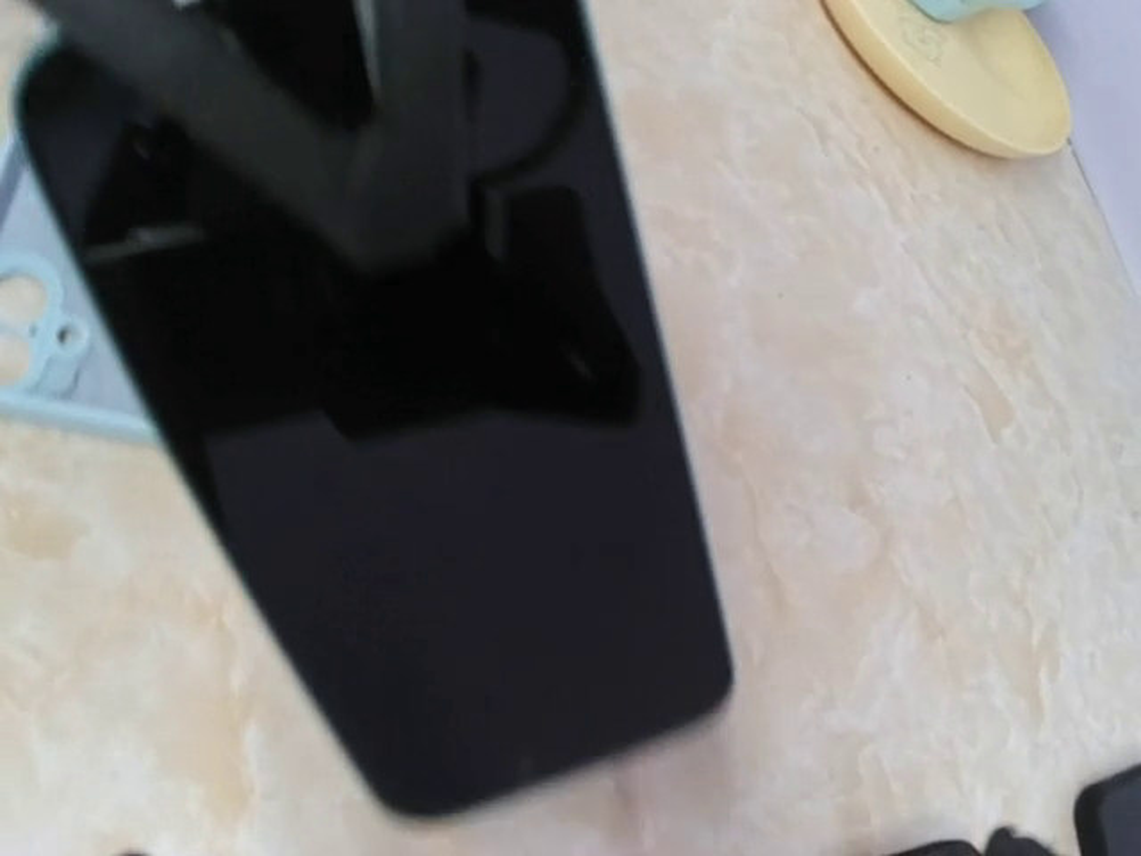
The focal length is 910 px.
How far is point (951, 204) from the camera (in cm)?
43.5
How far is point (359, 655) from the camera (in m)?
0.138
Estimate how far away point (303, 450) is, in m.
0.119
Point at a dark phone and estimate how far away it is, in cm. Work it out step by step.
Location: (430, 453)
Opposite edges: (169, 449), (659, 335)
Span in the image = √((659 - 169)² + (449 - 335)²) = 503 px
True span ≈ 6.8 cm
Distance = focal length × true span / span in the image = 910 × 6.8 / 503 = 12.3 cm
